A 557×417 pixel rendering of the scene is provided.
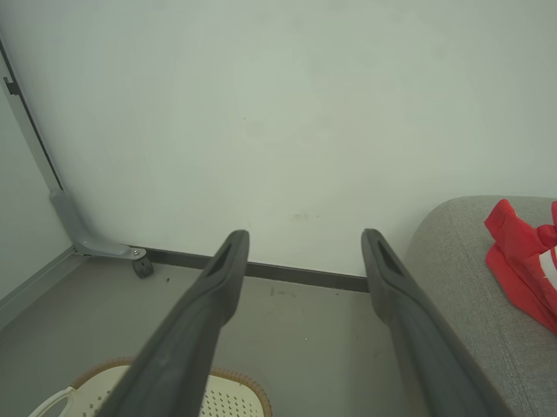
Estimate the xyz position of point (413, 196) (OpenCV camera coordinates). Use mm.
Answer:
(271, -25, 547)

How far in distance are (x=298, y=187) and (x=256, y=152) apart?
114 millimetres

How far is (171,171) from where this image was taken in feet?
2.308

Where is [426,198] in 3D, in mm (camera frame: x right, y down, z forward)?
(295, -21, 541)

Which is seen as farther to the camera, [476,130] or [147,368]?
[476,130]

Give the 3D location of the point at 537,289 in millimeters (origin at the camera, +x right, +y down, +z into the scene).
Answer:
(233, 73, 220)

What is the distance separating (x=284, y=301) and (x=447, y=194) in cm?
44.7

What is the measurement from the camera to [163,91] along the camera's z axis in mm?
615

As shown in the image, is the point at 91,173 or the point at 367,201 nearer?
the point at 367,201

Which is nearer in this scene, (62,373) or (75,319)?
(62,373)

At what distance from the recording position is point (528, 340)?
0.213 metres

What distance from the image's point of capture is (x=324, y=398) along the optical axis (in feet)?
1.618

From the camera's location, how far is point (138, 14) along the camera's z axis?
0.559 metres

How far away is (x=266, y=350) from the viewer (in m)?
0.593

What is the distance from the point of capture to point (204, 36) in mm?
540

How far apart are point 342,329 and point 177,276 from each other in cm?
47.2

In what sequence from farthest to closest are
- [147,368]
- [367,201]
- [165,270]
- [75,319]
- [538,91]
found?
[165,270], [75,319], [367,201], [538,91], [147,368]

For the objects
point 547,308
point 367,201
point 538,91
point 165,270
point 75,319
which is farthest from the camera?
point 165,270

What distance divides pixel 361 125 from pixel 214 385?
498mm

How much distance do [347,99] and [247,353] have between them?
21.18 inches

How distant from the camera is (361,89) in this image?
19.41 inches

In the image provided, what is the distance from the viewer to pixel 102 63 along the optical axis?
0.628 meters

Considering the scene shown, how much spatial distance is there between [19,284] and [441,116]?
38.85 inches
